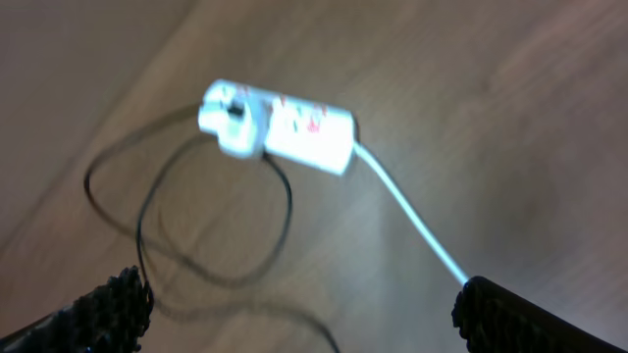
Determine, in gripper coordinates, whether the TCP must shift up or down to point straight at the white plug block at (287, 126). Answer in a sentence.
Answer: It's down.
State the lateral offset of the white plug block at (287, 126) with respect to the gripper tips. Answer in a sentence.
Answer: It's 0.030m to the left.
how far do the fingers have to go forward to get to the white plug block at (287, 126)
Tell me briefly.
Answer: Roughly 0.290m.
